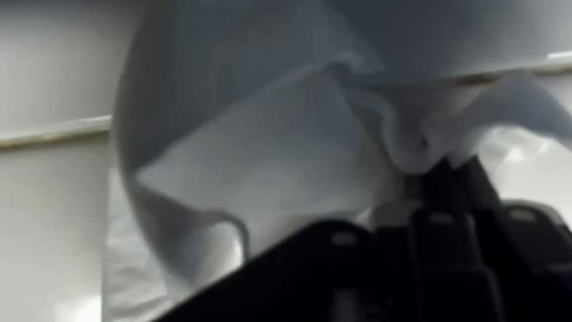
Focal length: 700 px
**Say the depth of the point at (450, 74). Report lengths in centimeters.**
15.6 centimetres

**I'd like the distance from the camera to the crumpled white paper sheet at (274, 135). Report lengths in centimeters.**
15.2 centimetres

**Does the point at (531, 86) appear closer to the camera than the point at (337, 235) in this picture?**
no

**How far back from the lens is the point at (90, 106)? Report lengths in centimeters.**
15.9 centimetres

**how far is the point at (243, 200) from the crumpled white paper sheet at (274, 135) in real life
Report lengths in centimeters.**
1.7 centimetres

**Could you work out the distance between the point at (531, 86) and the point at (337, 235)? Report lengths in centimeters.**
6.3 centimetres

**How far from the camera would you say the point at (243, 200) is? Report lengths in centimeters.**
15.7 centimetres

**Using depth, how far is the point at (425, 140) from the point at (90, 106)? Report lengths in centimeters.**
7.5 centimetres

